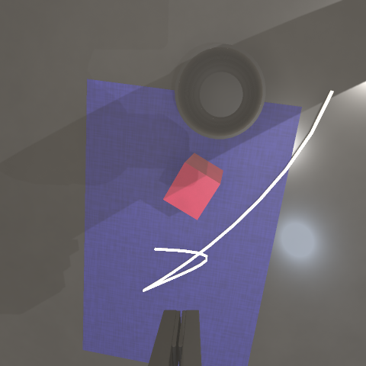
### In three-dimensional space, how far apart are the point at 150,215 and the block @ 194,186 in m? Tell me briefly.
I'd say 0.111m.

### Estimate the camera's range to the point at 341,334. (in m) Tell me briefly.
Around 0.362m.

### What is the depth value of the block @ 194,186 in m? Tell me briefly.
0.280m from the camera.

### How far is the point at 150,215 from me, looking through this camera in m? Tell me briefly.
About 0.369m from the camera.

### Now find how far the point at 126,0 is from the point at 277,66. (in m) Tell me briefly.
I'd say 0.181m.

